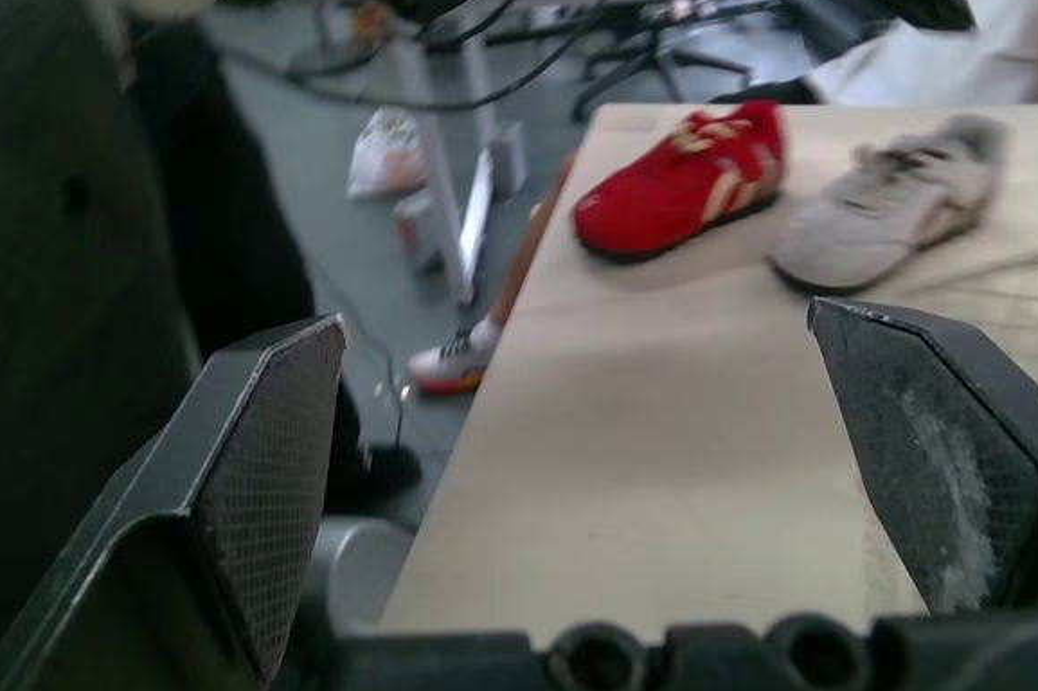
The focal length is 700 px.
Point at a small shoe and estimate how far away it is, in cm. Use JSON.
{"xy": [916, 193], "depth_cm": 39.6}
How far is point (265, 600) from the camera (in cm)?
7.1
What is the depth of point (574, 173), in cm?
56.5
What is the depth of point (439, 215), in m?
1.516
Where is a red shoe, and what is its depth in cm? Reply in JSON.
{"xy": [716, 171], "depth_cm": 45.3}
